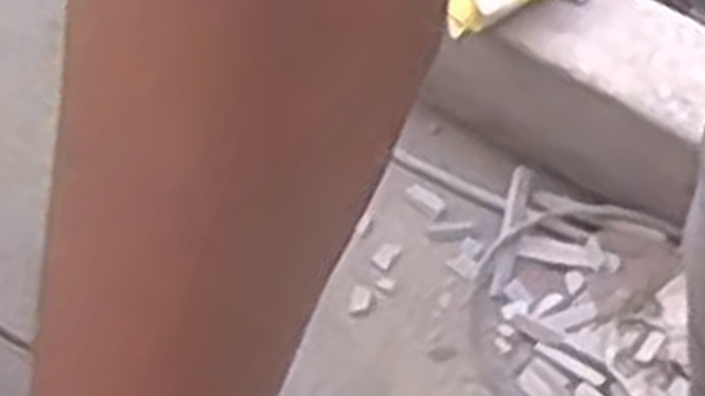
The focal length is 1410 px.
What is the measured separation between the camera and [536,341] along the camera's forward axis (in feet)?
4.639

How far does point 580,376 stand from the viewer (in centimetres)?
139.2

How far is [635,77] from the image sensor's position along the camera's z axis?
1.363 metres

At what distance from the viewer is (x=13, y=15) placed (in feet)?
5.426

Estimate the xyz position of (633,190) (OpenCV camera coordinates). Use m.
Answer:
(0.301, -0.008, 1.496)

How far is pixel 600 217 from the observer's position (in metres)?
1.480

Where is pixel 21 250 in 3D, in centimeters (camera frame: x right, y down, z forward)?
(-35.3, 5.7, 151.9)

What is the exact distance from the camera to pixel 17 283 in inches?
58.34

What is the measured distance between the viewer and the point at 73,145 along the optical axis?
1.008ft

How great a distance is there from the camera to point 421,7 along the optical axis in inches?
12.32

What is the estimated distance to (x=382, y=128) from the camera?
0.318m
